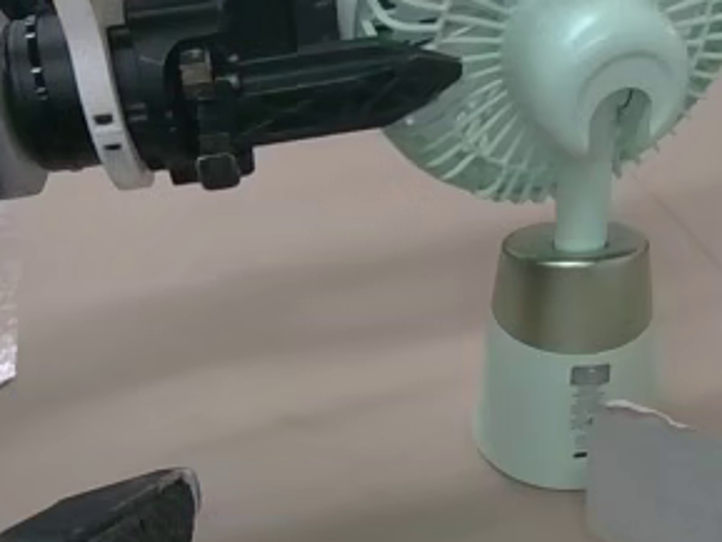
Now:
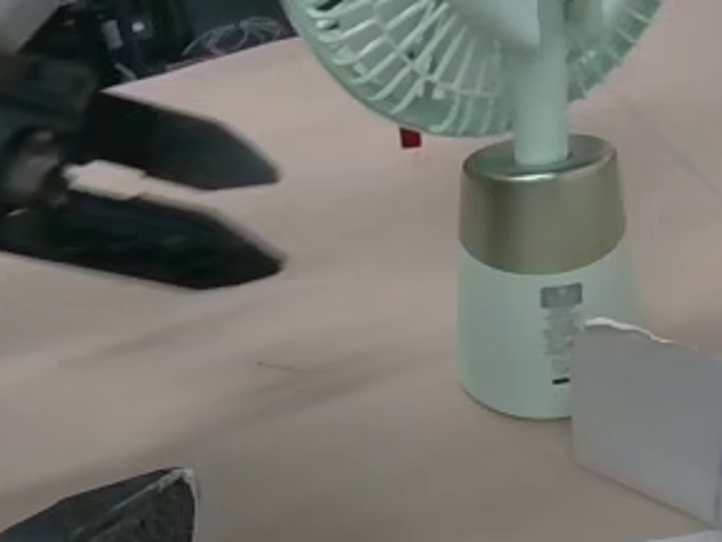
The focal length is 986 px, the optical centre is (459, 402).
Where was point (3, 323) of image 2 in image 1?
[35, 364]
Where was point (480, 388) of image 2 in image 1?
[498, 456]
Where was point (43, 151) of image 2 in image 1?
moved
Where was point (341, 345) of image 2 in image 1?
[364, 406]
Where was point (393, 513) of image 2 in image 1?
out of view
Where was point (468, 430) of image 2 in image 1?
[484, 496]
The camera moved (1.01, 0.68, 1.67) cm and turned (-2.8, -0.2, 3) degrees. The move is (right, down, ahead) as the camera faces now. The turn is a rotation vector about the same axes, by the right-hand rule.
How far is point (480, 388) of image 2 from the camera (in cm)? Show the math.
Same point in image 1: (498, 456)
Lens distortion: small
With the camera's turn undone = (498, 456) rotated by (2.8, 0.2, -3) degrees = (503, 406)
Parallax in x = 503 − 480 = 23 px
Pixels from centre = 503 − 459 = 44 px
Depth = (focal length × move right − pixels from centre × move ahead) / parallax = (986 × 1.01 − 44 × 1.67) / 23 = (995.86 − 73.48) / 23 = 922.38 / 23 = 40.1 cm
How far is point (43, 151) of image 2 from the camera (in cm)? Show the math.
Same point in image 1: it moved, so can't triangulate
Depth ≈ 30.7 cm
